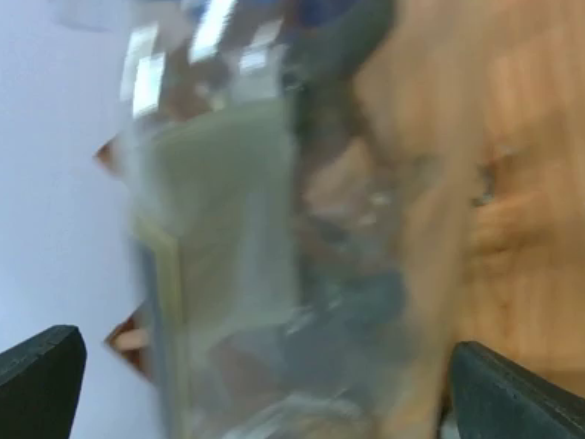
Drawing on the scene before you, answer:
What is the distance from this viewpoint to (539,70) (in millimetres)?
441

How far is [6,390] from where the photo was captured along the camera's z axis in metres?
0.103

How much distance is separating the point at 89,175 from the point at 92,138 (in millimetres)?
44

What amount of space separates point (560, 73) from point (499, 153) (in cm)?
6.8

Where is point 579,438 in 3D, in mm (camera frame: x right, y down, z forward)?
(40, 31, 89)

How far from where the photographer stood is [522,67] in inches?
17.88

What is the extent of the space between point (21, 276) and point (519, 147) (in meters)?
0.485

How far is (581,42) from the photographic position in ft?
1.360

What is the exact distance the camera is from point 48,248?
26.04 inches

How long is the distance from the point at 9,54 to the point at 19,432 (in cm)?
67.7

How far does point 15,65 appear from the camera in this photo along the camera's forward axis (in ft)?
2.282

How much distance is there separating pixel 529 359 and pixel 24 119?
553 mm

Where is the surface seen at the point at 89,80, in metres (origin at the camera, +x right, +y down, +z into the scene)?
(-0.232, -0.157, 0.733)

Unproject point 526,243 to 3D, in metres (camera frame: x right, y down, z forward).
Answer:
(0.160, 0.017, 0.445)

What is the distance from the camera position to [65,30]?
2.408 ft

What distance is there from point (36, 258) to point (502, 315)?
0.460 metres

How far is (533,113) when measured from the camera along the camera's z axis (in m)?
0.444

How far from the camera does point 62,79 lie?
0.718 meters
